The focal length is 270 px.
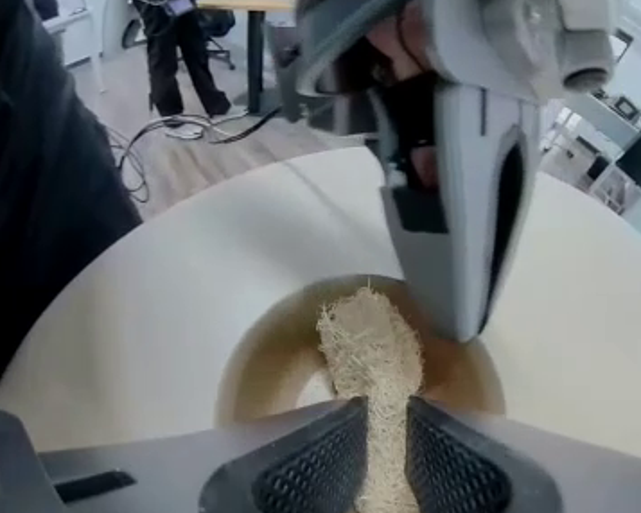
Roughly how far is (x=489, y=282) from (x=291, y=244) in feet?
0.456

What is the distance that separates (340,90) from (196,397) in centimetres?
17.2

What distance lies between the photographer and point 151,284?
0.588 feet

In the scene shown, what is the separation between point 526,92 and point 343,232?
15.7cm

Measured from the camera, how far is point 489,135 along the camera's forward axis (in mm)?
85

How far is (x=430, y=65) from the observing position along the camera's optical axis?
0.080 metres

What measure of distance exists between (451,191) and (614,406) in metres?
0.237

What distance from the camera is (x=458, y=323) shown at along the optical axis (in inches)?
4.27

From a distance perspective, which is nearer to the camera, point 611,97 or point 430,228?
point 430,228

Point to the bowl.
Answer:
(266, 370)

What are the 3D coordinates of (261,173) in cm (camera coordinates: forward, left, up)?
(24.9, 5.6, 7.6)

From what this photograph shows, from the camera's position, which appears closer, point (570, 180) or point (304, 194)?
point (304, 194)

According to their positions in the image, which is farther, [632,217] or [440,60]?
[632,217]

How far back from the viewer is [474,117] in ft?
0.262

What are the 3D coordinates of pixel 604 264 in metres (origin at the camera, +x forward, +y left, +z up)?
(0.213, -0.339, -0.008)

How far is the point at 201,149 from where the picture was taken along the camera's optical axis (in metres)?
1.554

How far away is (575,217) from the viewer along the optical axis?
263 mm

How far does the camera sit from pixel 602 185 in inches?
65.70
